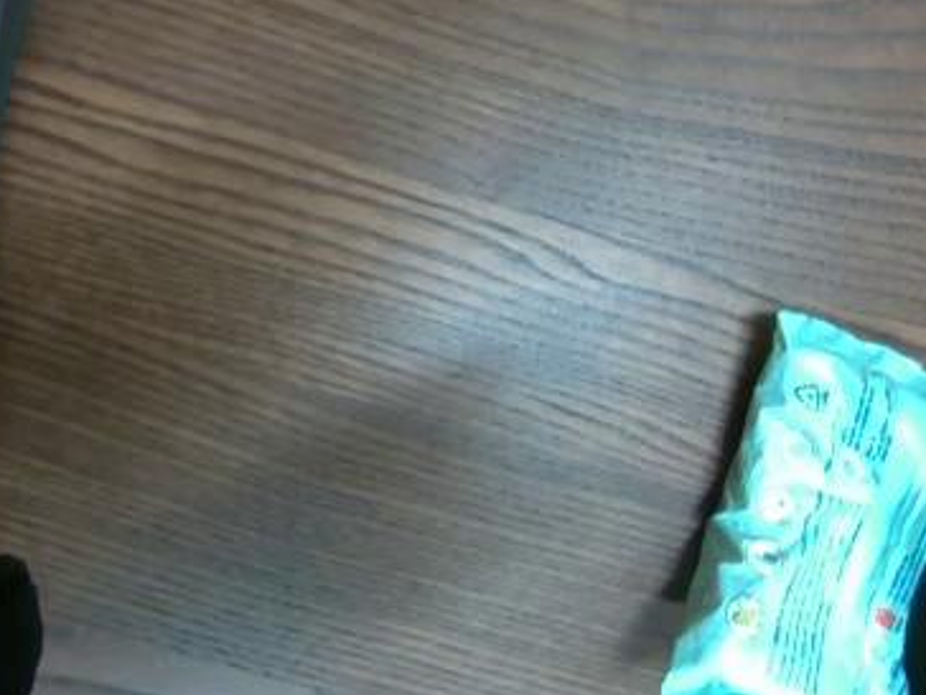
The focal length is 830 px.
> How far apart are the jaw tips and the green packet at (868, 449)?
From the end effector fingertips to the green packet at (868, 449) it is 19.8 centimetres.
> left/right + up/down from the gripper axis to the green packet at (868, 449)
The sideways and vertical offset from the gripper's axis to the green packet at (868, 449) is 12.3 centimetres to the right and 7.4 centimetres down.
